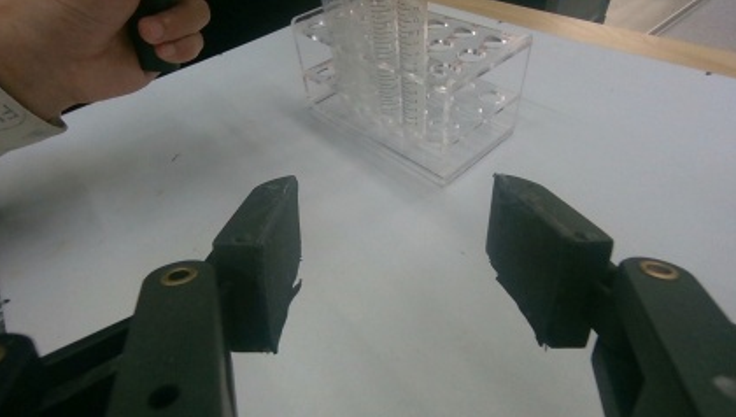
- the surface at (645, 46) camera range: 39.5 centimeters
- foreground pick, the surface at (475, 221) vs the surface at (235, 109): the surface at (475, 221)
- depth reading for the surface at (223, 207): 25.8 centimeters
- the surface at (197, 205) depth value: 26.1 centimeters
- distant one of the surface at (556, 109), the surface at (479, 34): the surface at (556, 109)
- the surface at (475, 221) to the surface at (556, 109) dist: 14.0 centimeters
